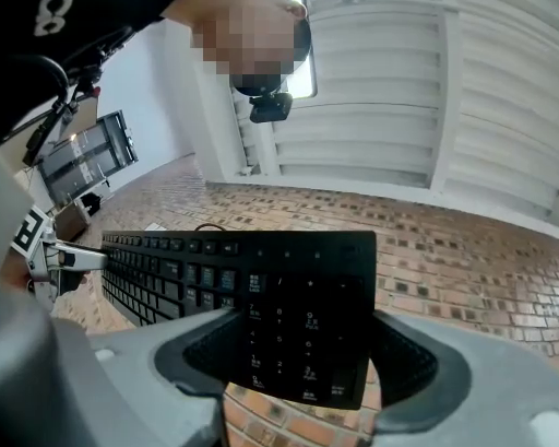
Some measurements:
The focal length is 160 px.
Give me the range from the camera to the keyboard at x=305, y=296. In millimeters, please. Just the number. 93
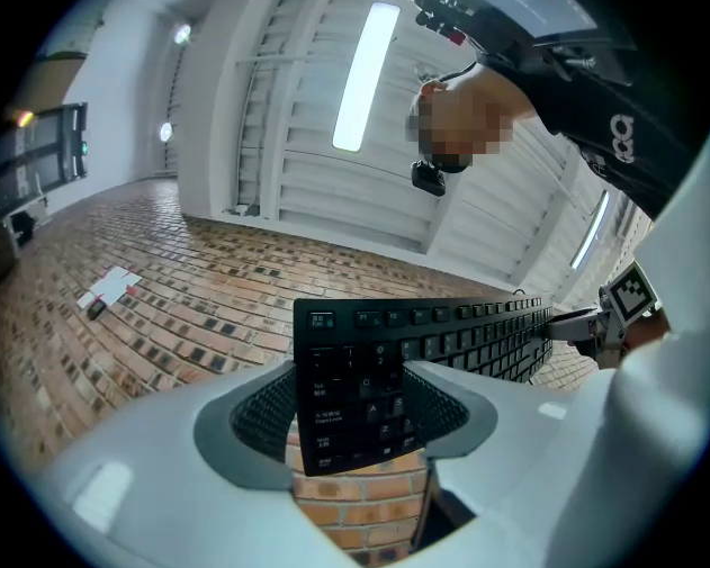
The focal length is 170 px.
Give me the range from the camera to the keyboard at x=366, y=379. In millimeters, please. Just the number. 93
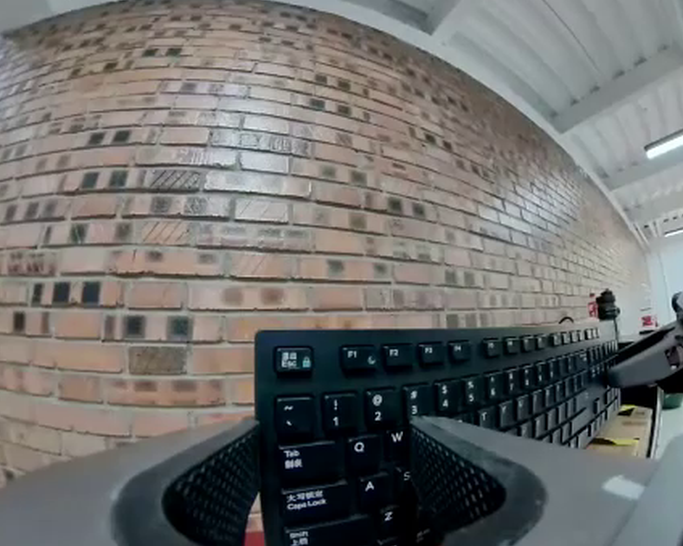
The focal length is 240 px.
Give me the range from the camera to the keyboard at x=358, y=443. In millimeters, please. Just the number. 85
